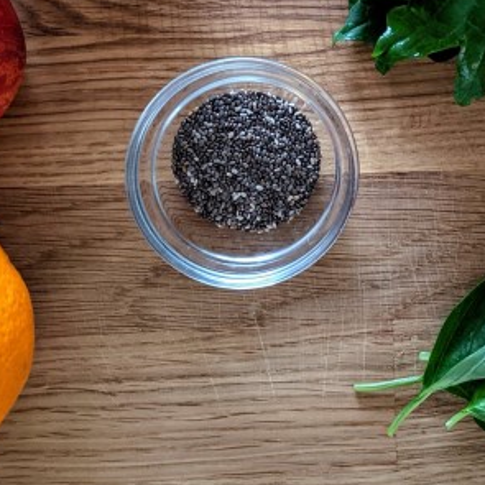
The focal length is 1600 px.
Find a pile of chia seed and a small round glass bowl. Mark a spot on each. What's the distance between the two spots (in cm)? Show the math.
Pile of chia seed: at (247, 160), depth ≈ 46.6 cm
Small round glass bowl: at (221, 242), depth ≈ 47.4 cm
Difference across the image ≈ 2.6 cm
Depth difference = 47.4 - 46.6 = 0.8 cm
Straight-line distance = √(difference across the image² + depth difference²) = √(2.6² + 0.8²) = 2.7 cm
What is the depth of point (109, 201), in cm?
46.7
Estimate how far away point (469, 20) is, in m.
0.429
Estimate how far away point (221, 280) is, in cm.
46.1
